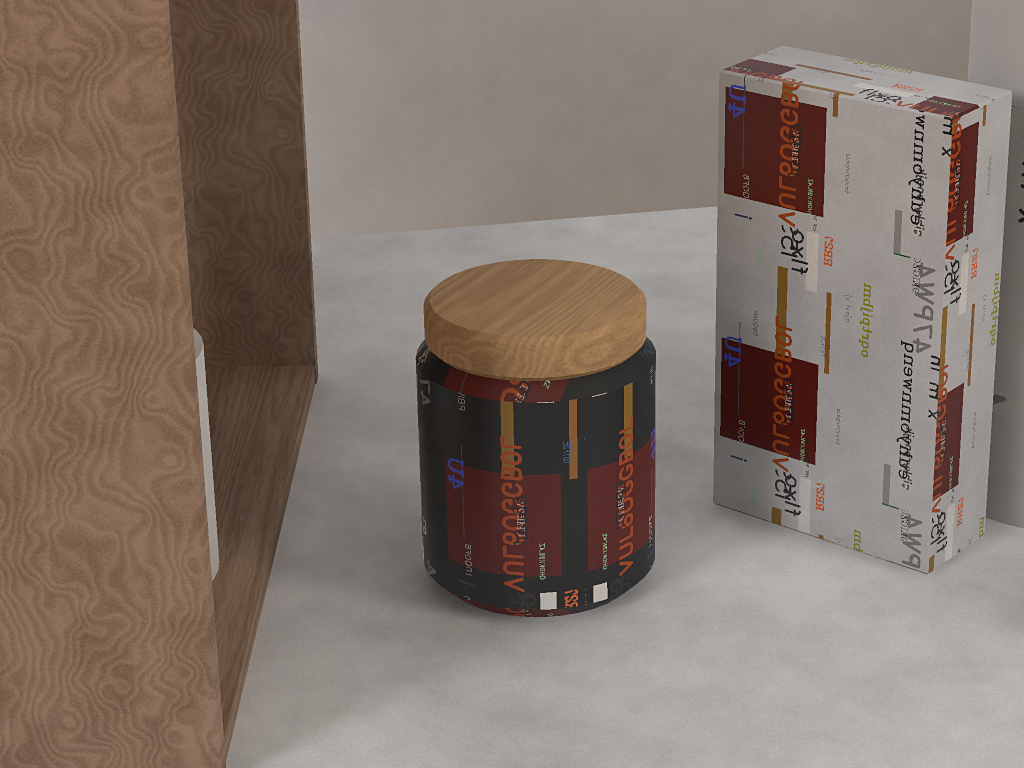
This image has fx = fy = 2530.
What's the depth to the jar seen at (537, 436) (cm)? 79.0
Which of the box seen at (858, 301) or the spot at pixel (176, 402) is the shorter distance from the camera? spot at pixel (176, 402)
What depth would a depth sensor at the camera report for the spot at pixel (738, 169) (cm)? 84.0
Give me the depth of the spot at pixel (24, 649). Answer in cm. 71.9
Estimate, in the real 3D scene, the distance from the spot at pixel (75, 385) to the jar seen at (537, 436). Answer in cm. 16.5
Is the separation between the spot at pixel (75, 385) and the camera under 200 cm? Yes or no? yes
